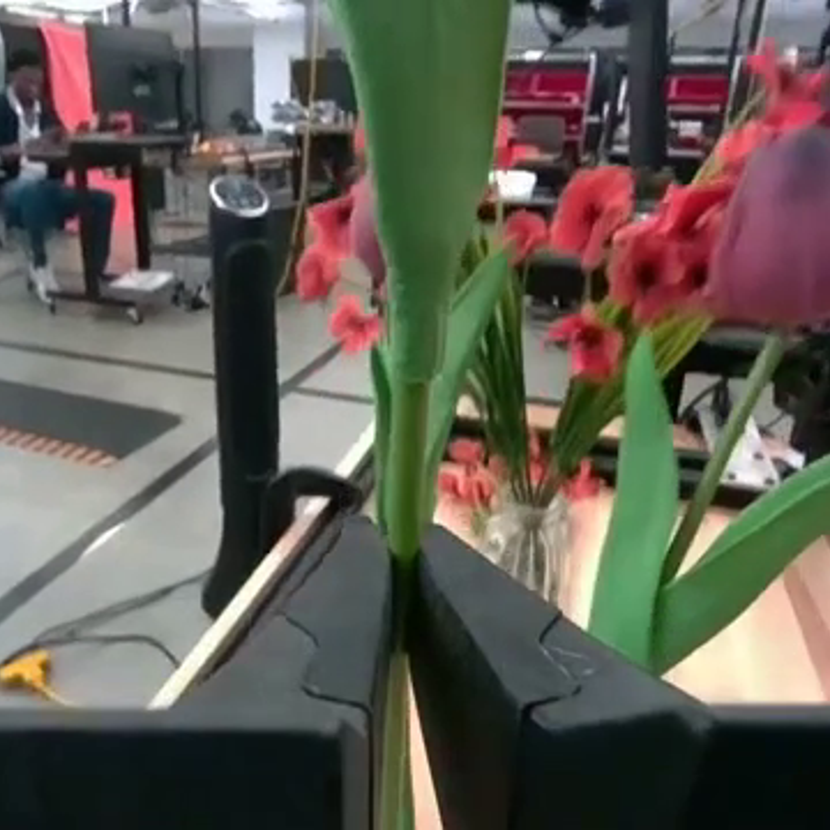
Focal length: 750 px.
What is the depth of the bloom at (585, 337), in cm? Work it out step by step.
True size ≈ 2.8 cm
Endpoints: (570, 315), (612, 376)
Size in pixels = √((612 − 570)² + (376 − 315)²) = 74 px
Distance from the camera = focal length × true size ÷ size in pixels = 750 × 2.8 ÷ 74 = 28.4 cm
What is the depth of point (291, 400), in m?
3.068
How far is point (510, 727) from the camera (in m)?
0.060
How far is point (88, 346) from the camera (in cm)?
369.4
